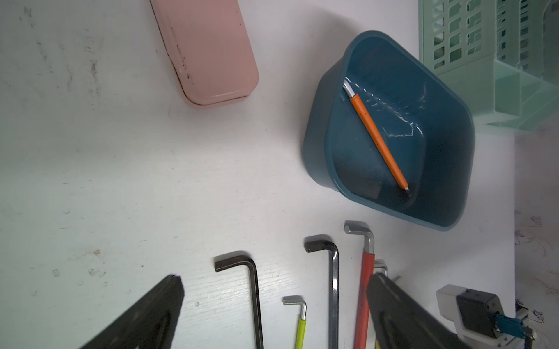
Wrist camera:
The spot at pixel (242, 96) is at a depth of 19.2 cm.
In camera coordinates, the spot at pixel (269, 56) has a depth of 22.1 cm.
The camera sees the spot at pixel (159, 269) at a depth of 18.0 cm.
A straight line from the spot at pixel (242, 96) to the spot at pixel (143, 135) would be 9.5 cm long.
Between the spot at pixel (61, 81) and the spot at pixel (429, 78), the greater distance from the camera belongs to the spot at pixel (429, 78).
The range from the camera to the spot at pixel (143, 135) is 17.4 cm.
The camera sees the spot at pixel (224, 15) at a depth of 17.3 cm.
